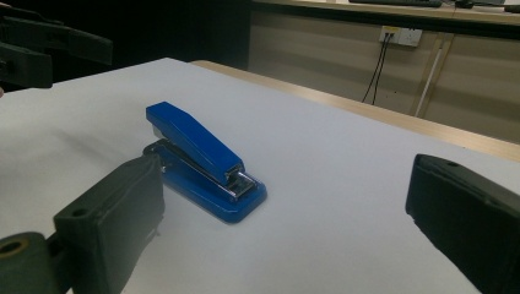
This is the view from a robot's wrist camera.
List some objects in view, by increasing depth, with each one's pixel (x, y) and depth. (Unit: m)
1. blue stapler: [196, 164], 0.238 m
2. white power outlet: [407, 36], 1.206 m
3. white power outlet: [395, 32], 1.222 m

